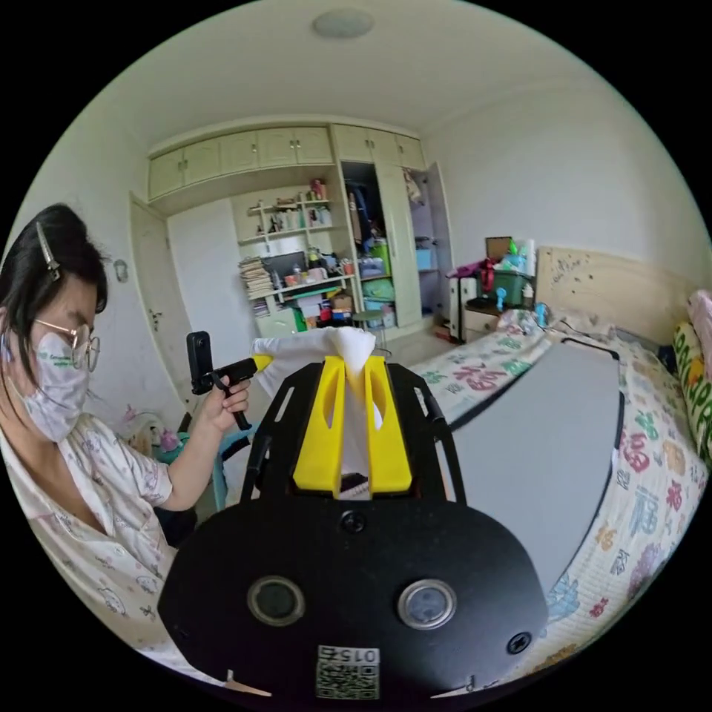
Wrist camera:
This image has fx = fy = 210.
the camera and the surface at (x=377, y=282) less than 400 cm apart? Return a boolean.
True
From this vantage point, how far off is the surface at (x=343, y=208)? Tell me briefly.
The z-distance from the camera to the surface at (x=343, y=208) is 262 cm.
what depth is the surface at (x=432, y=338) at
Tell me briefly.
Seen from the camera, the surface at (x=432, y=338) lies at a depth of 340 cm.
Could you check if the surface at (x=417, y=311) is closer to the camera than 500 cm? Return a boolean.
True
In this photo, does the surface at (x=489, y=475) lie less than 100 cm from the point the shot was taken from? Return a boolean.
True
